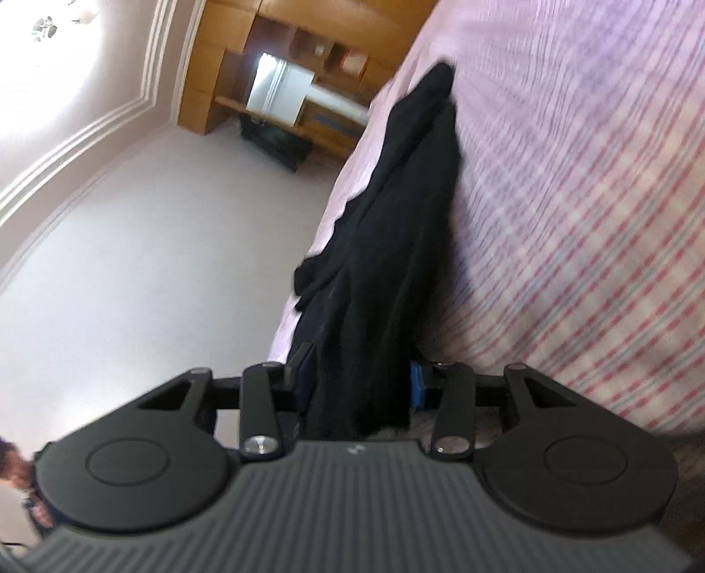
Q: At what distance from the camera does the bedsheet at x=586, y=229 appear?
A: 0.08 metres
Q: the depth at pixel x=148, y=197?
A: 2.96 metres
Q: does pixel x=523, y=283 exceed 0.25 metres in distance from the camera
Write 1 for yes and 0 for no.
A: 0
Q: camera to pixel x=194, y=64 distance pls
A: 3.05 metres
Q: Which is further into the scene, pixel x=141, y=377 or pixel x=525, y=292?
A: pixel x=141, y=377
